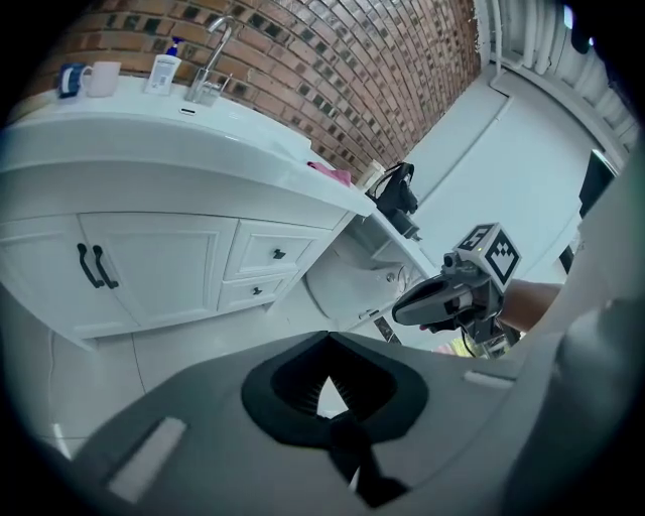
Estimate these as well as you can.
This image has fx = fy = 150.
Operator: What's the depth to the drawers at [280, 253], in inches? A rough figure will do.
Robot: 17
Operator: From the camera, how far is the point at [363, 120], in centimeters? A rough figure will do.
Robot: 68
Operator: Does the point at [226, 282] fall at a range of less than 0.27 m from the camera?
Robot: no
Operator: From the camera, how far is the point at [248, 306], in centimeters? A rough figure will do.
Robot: 63
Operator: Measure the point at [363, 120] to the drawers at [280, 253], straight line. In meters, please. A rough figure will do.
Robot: 0.88
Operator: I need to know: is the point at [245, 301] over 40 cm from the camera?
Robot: yes
